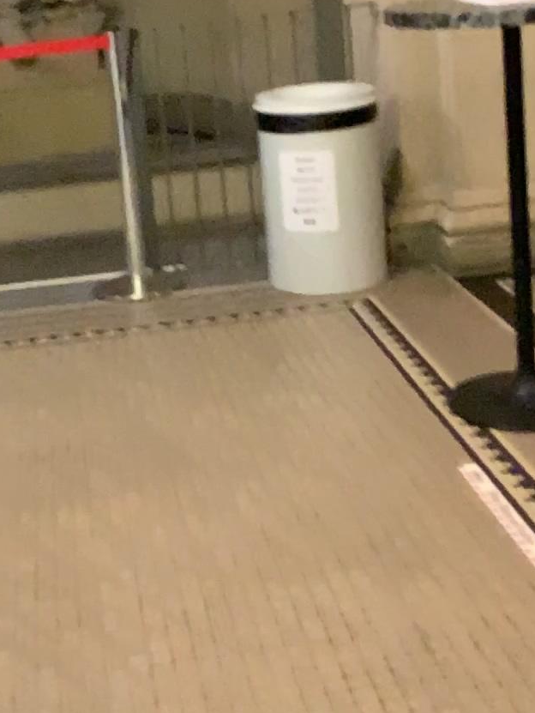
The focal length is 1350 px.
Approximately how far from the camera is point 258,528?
3.25 meters

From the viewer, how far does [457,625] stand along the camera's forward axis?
2.79 m

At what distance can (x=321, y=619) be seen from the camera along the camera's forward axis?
2846mm

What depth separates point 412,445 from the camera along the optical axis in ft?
12.0

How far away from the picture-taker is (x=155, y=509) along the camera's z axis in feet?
11.1

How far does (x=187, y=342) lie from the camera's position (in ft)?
15.2

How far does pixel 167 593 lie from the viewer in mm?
2986

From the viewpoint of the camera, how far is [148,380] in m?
4.28

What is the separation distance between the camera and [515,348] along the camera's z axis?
3.97 metres
